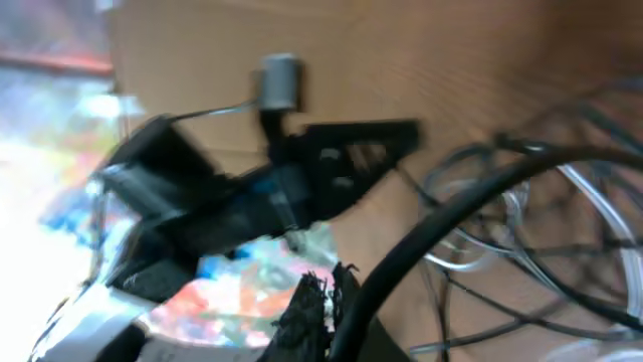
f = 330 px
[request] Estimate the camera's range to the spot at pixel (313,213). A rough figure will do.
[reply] ~0.23m
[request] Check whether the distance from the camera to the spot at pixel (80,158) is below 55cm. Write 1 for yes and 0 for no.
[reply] 0
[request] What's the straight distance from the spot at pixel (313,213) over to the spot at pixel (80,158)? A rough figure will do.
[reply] ~0.96m
